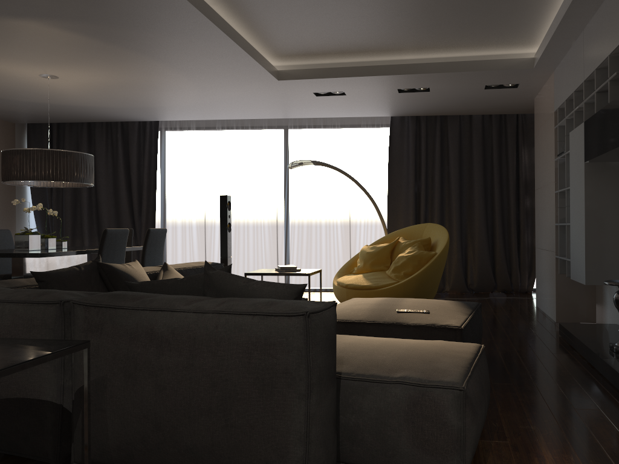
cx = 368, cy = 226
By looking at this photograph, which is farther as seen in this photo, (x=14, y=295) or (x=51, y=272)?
(x=51, y=272)

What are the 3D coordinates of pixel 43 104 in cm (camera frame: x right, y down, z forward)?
(-401, -151, 657)

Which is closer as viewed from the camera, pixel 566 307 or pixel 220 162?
pixel 566 307

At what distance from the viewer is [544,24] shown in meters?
4.55

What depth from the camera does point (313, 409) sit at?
1.81 meters

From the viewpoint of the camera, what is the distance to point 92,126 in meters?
7.96

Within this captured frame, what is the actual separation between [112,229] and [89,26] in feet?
5.66

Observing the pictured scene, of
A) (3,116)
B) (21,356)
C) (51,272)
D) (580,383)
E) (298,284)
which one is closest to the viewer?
(21,356)

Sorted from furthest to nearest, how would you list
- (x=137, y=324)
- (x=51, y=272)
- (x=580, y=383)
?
(x=580, y=383)
(x=51, y=272)
(x=137, y=324)

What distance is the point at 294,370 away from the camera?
1.80m

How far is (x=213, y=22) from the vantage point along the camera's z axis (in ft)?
13.1

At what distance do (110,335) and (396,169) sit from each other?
5.84 metres

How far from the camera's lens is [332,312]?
1.95m

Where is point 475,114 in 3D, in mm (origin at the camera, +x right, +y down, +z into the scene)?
(1477, -1542, 7303)

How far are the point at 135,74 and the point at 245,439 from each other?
14.9 feet

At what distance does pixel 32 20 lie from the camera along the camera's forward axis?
3.91 meters

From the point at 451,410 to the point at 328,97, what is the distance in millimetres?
4946

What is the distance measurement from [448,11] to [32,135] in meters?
6.83

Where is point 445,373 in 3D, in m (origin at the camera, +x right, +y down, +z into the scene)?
(0.30, 0.56, 2.05)

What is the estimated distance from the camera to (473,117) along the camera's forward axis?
743cm

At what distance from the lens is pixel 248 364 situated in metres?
1.83

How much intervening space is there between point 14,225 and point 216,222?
285 cm

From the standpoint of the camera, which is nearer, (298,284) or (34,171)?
(298,284)
